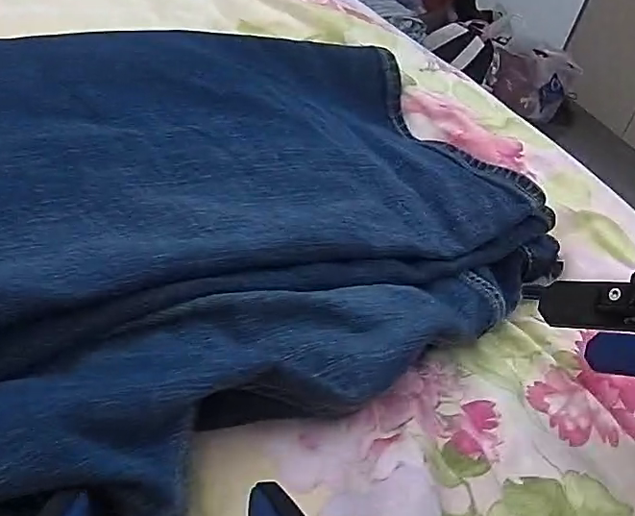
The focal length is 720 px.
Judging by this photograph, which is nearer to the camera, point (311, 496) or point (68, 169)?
point (311, 496)

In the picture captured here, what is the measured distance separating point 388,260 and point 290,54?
0.584 ft

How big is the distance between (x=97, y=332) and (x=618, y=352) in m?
0.192

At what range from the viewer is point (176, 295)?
232mm

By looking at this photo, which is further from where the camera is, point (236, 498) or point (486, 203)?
point (486, 203)

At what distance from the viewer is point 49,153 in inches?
11.20

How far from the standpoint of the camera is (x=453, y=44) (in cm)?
234.7

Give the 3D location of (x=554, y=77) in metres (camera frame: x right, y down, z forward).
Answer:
(0.892, -0.665, 2.488)

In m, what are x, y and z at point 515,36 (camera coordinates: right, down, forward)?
(0.768, -0.827, 2.544)

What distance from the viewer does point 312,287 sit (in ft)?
0.883

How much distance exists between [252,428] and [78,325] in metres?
0.065

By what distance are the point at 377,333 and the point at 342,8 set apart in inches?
16.34

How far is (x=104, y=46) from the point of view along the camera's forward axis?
357mm

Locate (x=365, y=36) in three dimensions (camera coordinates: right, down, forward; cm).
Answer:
(4.2, -17.3, 54.3)

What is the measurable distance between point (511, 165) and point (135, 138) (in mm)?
254

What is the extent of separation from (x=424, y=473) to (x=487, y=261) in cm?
12.4

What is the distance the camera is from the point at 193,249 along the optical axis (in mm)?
248

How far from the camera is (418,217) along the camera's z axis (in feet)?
1.083

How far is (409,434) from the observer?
0.254 m

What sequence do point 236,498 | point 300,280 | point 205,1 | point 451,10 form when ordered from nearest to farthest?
point 236,498 < point 300,280 < point 205,1 < point 451,10

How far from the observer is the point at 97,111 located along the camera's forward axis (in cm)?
32.5

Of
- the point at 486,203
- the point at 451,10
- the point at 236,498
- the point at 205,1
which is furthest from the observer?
the point at 451,10

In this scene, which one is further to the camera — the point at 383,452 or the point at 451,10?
the point at 451,10
